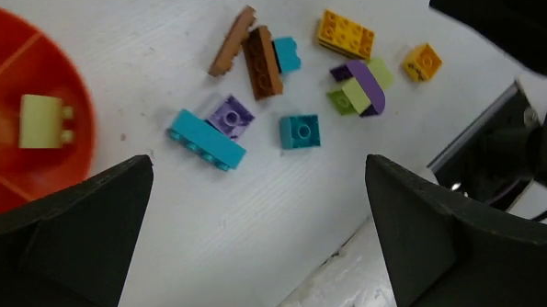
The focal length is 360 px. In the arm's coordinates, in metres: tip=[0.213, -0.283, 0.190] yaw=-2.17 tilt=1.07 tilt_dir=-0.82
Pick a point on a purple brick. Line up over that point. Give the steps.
Purple brick: at (232, 118)
Going straight down, the gripper lands at: (187, 169)
Gap right in the picture ≈ 0.035 m
Gap up in the picture ≈ 0.044 m
Picture right, in the arm's axes = (cos(yaw), sin(yaw)) = (cos(-2.17), sin(-2.17)) = (-0.564, -0.826)
Picture up, in the arm's axes = (-sin(yaw), cos(yaw)) = (0.826, -0.564)
Move = gap right × picture right + gap up × picture up = 0.035 × (-0.564, -0.826) + 0.044 × (0.826, -0.564) = (0.017, -0.054) m
New position = tip + move = (0.213, -0.283) + (0.017, -0.054) = (0.230, -0.337) m
Distance to move = √(0.017² + (-0.054)²) = 0.057 m
Lined up before moving (within 0.02 m)? 0.057 ≥ 0.02, so no
